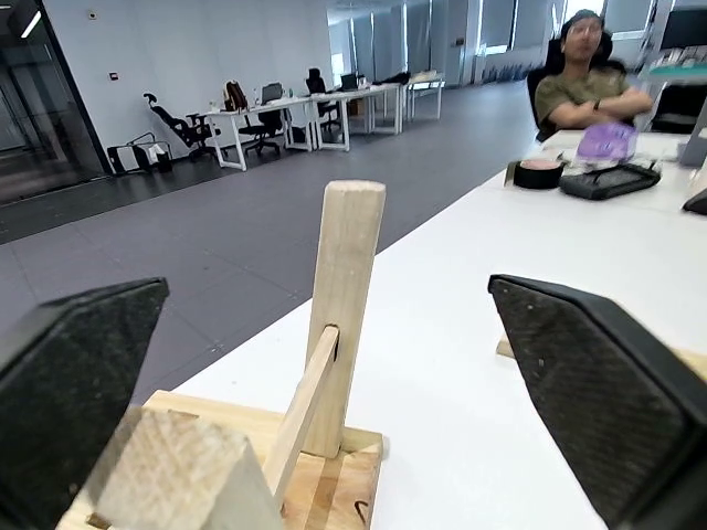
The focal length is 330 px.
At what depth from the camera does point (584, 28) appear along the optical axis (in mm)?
1248

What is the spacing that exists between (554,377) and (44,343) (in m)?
0.095

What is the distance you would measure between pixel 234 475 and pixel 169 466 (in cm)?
1.1

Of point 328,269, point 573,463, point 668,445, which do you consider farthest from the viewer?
point 328,269

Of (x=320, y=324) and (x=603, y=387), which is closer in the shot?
(x=603, y=387)

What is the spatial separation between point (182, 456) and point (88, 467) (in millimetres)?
24

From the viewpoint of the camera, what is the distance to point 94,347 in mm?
65

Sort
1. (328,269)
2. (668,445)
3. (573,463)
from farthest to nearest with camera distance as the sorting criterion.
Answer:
(328,269)
(573,463)
(668,445)

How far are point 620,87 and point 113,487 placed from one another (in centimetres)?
186.0

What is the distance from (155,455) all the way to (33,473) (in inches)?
0.71

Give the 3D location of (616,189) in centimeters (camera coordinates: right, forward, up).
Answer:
(54.2, 67.9, 18.1)

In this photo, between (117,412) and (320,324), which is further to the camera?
(320,324)

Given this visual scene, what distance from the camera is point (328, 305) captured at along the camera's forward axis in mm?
207

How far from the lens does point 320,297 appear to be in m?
0.207

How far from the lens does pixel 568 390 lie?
0.220ft

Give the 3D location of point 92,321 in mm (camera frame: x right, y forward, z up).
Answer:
(-50, 65, -8)

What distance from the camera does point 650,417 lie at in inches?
1.92

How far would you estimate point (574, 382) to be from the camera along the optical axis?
65mm

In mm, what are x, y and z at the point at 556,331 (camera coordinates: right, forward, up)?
(43, 70, -11)

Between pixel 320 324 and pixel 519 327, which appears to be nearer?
pixel 519 327

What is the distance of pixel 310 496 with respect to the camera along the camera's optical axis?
228 millimetres

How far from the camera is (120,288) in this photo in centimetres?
8.0
